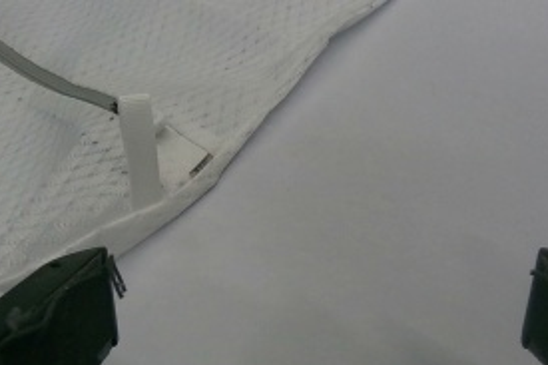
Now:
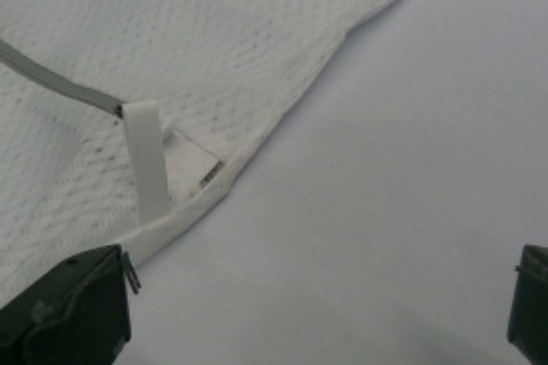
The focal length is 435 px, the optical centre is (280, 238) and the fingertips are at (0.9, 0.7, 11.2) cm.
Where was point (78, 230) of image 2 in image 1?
[75, 213]
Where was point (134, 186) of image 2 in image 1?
[128, 174]
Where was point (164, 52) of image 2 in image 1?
[158, 56]
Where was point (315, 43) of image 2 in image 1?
[300, 47]
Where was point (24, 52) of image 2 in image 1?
[26, 55]
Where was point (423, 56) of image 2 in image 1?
[402, 60]
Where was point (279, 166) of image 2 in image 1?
[267, 160]
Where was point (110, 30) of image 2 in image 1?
[108, 35]
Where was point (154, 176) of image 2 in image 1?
[146, 165]
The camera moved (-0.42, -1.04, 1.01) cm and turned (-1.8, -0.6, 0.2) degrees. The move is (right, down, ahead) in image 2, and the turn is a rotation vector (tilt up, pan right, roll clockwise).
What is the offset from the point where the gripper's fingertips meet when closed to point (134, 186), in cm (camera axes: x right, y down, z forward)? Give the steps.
Match in image 1: (128, 174)
Lens distortion: small
Without the rotation = (128, 174) rotated by (1.8, 0.6, -0.2) degrees = (132, 161)
Parallax in y = 161 - 186 = -25 px
Pixels from centre = 161 - 238 = -77 px
Depth = (focal length * move down - pixels from centre * move ahead) / parallax = (435 * (-1.04) - (-77) * 1.01) / (-25) = (-452.4 - (-77.77)) / (-25) = -374.63 / (-25) = 15.0 cm
Right of the camera = (x - centre x) * depth / focal length = (134 - 280) * 15.0 / 435 = -5.0 cm
Down from the camera = (y - centre y) * depth / focal length = (186 - 238) * 15.0 / 435 = -1.8 cm
From the fingertips = (right, down, depth) - fingertips = (-5.0, -1.8, 15.0) - (0.9, 0.7, 11.2) = (-5.9, -2.5, 3.8) cm
Is that point where the fingertips would close? no
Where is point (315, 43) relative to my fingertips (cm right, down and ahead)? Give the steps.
Match in image 1: (300, 47)
Lens distortion: small
Without the rotation = (300, 47) rotated by (1.8, 0.6, -0.2) degrees = (304, 30)
Parallax in y = 30 - 43 = -13 px
Pixels from centre = 30 - 238 = -208 px
Depth = (focal length * move down - pixels from centre * move ahead) / parallax = (435 * (-1.04) - (-208) * 1.01) / (-13) = (-452.4 - (-210.08)) / (-13) = -242.32 / (-13) = 18.6 cm
Right of the camera = (x - centre x) * depth / focal length = (315 - 280) * 18.6 / 435 = 1.5 cm
Down from the camera = (y - centre y) * depth / focal length = (43 - 238) * 18.6 / 435 = -8.3 cm
From the fingertips = (right, down, depth) - fingertips = (1.5, -8.3, 18.6) - (0.9, 0.7, 11.2) = (0.6, -9.0, 7.4) cm
Is that point where the fingertips would close? no
